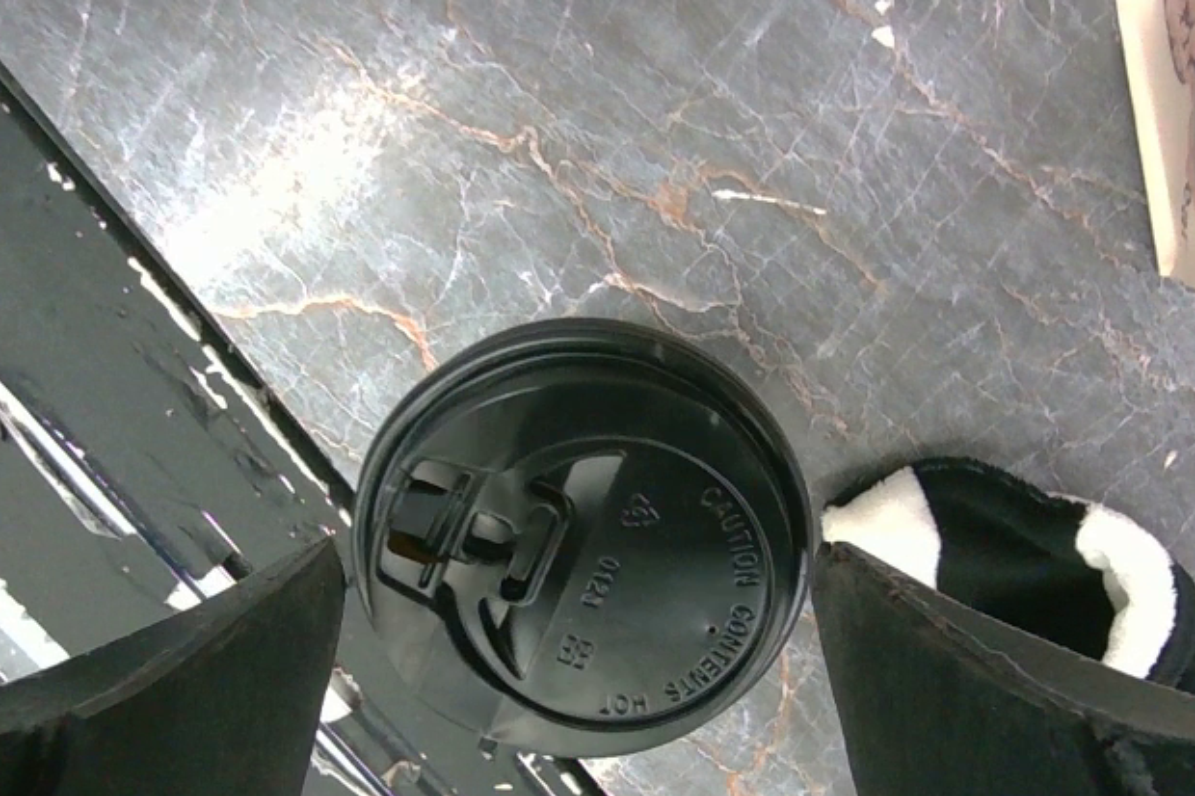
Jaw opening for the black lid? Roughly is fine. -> 83 mm wide.
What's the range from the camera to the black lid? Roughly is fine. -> 152 mm from the camera.
